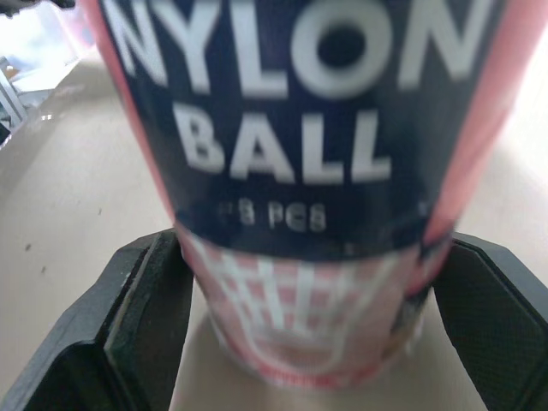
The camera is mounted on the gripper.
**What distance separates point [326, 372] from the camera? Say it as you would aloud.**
seven centimetres

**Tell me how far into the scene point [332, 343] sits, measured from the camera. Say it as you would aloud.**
seven centimetres

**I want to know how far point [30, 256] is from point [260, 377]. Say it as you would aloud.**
nine centimetres

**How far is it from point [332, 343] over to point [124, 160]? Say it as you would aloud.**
fourteen centimetres

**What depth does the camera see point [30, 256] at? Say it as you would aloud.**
twelve centimetres

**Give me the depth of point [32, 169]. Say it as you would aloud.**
sixteen centimetres

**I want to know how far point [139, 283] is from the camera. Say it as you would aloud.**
six centimetres

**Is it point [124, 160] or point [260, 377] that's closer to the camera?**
point [260, 377]

